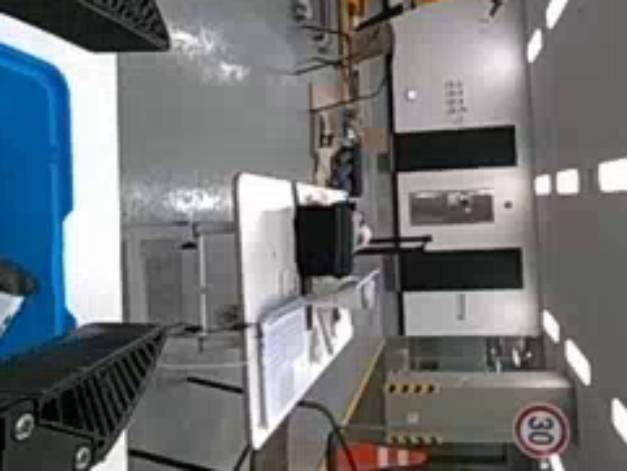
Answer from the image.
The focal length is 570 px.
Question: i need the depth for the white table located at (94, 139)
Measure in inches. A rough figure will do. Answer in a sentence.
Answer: The white table located at (94, 139) appears at a camera distance of 25 in.

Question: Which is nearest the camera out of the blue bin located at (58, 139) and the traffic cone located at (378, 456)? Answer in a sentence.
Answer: In the depth comparison of the blue bin located at (58, 139) and the traffic cone located at (378, 456), the closer one is the blue bin.

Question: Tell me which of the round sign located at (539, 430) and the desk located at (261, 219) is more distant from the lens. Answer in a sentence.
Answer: Of the round sign located at (539, 430) and the desk located at (261, 219), the one farther from the camera is the round sign.

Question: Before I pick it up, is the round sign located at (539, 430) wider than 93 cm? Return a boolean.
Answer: False

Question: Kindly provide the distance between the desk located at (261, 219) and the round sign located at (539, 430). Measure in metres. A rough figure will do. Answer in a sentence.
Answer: The desk located at (261, 219) and the round sign located at (539, 430) are 4.46 m apart.

